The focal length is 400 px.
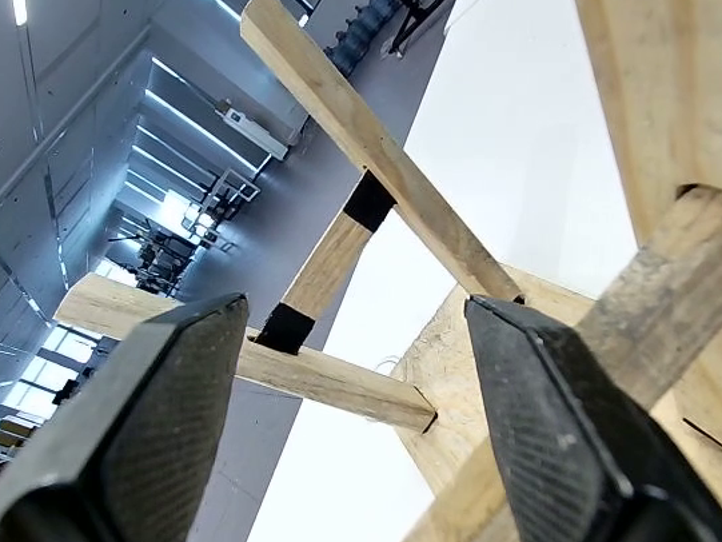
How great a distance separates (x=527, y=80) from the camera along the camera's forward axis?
38.5cm

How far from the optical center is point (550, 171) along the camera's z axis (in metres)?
0.297

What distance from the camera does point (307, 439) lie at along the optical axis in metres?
0.355

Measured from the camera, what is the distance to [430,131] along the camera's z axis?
1.620 ft

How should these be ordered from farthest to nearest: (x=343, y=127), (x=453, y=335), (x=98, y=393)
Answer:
(x=453, y=335)
(x=343, y=127)
(x=98, y=393)

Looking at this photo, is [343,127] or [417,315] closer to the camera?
[343,127]

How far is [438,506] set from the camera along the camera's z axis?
77 millimetres

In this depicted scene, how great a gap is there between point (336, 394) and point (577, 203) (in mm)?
194

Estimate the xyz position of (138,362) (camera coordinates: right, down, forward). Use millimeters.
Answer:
(-35, 14, 63)

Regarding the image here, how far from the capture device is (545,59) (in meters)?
0.381

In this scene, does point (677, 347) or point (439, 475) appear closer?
point (677, 347)

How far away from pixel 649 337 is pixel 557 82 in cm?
34.7

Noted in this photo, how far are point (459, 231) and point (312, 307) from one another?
0.089 meters

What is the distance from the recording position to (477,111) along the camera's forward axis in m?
0.431

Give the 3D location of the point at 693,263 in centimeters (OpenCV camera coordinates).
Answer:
(5.7, -0.1, 6.8)

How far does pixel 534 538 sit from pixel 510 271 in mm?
221

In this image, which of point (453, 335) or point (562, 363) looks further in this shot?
point (453, 335)

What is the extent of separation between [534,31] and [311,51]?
1.165ft

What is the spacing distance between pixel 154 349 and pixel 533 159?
1.052ft

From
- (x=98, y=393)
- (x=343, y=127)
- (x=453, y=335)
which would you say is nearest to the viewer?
(x=98, y=393)

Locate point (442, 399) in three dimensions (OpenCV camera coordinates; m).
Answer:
(0.051, 0.082, 0.251)

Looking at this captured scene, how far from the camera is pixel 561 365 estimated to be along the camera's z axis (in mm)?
60

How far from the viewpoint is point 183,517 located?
0.068 metres
